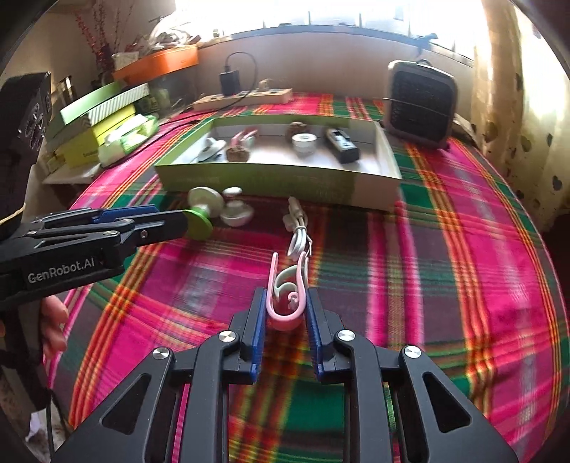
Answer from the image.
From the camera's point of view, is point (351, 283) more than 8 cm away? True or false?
True
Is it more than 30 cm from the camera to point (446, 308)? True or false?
False
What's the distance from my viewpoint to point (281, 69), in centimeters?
50 cm
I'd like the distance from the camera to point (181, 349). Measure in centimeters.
11 cm
